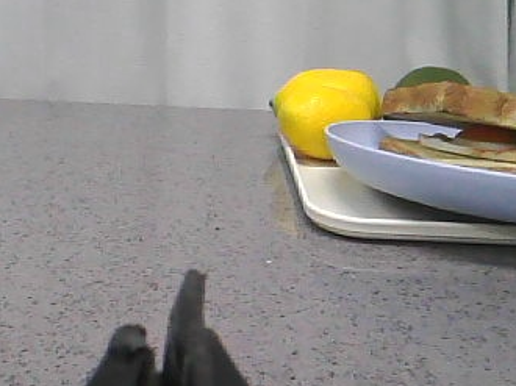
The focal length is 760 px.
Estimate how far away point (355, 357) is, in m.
0.324
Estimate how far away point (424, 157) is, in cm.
48.1
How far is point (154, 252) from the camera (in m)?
0.424
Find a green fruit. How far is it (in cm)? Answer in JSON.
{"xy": [430, 71], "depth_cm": 63.7}
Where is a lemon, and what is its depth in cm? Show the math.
Location: (305, 108)
Edge pixels: (287, 142), (341, 90)
Apparent span = sqrt((341 - 287)^2 + (142 - 90)^2) = 75 px
Physical span ≈ 5.8 cm
Depth = focal length * physical span / apparent span = 760 * 5.8 / 75 = 58.8 cm
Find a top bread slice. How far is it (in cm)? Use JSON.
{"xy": [479, 105], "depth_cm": 45.7}
